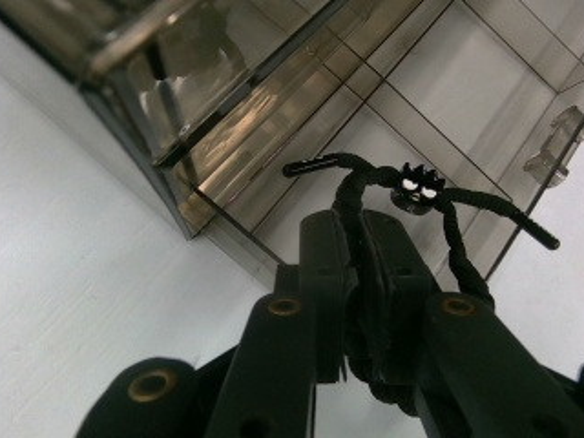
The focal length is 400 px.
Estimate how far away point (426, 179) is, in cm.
10.5
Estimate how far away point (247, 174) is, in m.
0.141
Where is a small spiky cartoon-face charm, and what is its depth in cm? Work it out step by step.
Pixel: (420, 187)
Edges: (407, 211), (426, 172)
Apparent size = √((426 − 407)² + (211 − 172)²) = 43 px
True size ≈ 1.2 cm
Distance from the camera = focal length × true size ÷ apparent size = 400 × 1.2 ÷ 43 = 11.2 cm
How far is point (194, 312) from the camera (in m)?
0.130
